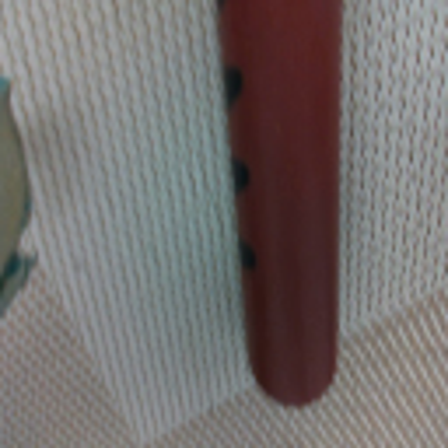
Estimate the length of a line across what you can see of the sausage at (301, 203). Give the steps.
Physical span ≈ 1.7 cm
Edges: (239, 203), (337, 203)
Span in pixels = 337 - 239 = 98 px
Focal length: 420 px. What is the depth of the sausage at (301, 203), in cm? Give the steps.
Depth = focal length * physical span / span in pixels = 420 * 1.7 / 98 = 7.3 cm
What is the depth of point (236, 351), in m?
0.108
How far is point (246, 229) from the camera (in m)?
0.077
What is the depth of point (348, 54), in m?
0.083
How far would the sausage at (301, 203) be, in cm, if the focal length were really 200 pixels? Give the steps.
Depth = focal length * physical span / span in pixels = 200 * 1.7 / 98 = 3.5 cm
